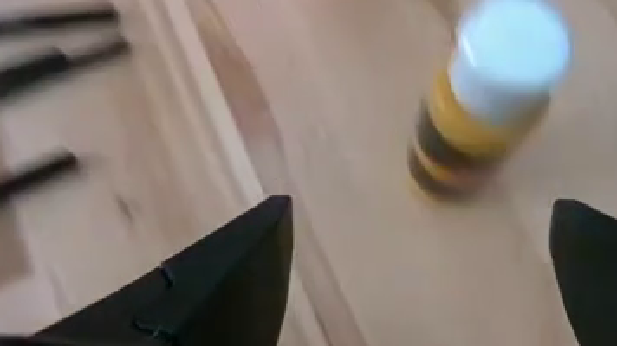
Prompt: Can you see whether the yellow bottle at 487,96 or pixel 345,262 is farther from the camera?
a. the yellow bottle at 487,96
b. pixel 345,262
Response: b

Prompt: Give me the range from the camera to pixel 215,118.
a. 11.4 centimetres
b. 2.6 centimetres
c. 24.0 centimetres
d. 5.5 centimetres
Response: c

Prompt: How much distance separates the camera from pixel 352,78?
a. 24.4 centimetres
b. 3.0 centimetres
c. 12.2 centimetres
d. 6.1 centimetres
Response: a

